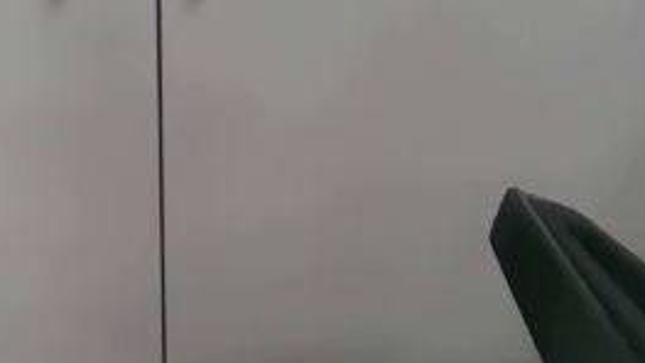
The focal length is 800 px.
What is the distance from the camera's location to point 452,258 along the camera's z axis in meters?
0.618

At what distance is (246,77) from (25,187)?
0.542 ft

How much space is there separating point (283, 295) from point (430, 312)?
4.67 inches

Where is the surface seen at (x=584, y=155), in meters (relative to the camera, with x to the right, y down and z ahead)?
(0.165, -0.015, 0.576)

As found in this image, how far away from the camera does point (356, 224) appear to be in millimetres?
582

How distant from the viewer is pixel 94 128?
494 millimetres

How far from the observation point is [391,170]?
55.6 cm

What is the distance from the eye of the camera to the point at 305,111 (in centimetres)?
51.5

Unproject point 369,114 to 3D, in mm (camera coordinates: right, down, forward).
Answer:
(25, -41, 525)

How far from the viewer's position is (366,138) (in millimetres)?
537

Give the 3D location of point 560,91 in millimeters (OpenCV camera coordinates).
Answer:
(139, -53, 539)

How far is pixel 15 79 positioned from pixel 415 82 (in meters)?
0.242

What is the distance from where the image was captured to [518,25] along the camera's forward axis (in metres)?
0.505

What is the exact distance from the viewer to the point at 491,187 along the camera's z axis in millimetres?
582

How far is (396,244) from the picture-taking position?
0.600 meters

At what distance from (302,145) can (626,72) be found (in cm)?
19.5

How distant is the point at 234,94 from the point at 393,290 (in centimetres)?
21.7
